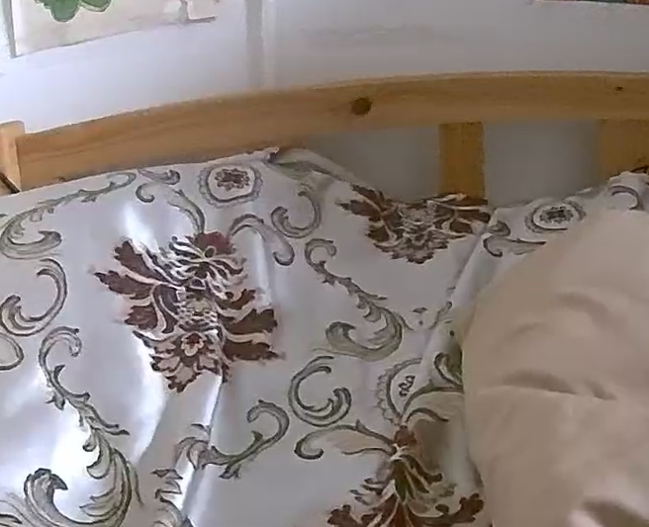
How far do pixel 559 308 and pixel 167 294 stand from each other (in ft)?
0.988

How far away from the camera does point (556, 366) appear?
0.364m

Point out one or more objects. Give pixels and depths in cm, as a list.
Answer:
- wooden bed rail [383,110]: 79.0 cm
- floral bedspread [86,382]: 47.5 cm

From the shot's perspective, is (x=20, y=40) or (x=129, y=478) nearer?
(x=129, y=478)

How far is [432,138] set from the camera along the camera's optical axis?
81.1 centimetres

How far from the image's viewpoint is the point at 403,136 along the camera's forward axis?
0.810 meters

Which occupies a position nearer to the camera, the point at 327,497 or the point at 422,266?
the point at 327,497

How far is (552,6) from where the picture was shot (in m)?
0.821

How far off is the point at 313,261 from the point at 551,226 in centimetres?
23.9

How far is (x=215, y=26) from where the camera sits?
0.823 metres

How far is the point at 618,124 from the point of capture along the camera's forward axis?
798 mm

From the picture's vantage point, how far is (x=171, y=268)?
1.999 ft

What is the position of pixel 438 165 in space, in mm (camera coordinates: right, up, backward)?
(124, 111, -817)

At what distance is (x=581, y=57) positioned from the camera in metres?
0.834

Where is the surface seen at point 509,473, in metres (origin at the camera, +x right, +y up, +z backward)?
(0.083, -0.094, -0.313)

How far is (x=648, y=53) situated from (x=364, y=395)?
0.603 metres

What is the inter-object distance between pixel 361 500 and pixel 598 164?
572 millimetres

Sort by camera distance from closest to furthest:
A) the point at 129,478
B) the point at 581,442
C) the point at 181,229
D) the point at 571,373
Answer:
the point at 581,442, the point at 571,373, the point at 129,478, the point at 181,229
